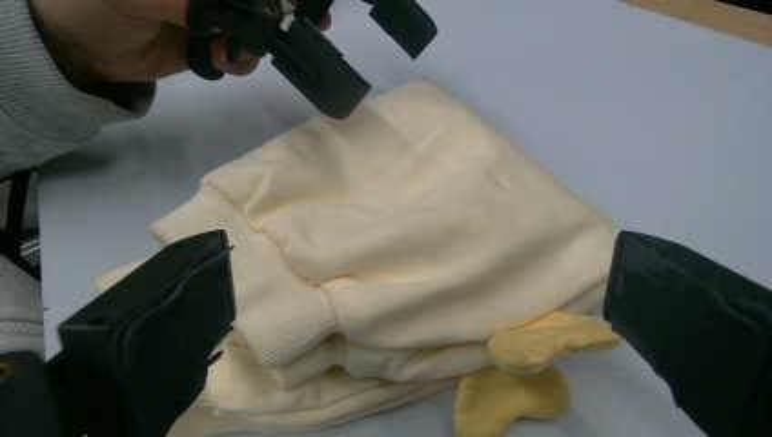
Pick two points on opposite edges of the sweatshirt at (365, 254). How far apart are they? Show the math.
Real span ≈ 13.5 cm
Opposite edges: (315, 119), (419, 396)
Span in pixels = sqrt((419 - 315)^2 + (396 - 119)^2) = 296 px
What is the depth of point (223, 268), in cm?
8.4
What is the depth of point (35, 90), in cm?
22.2
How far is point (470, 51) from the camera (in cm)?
34.1
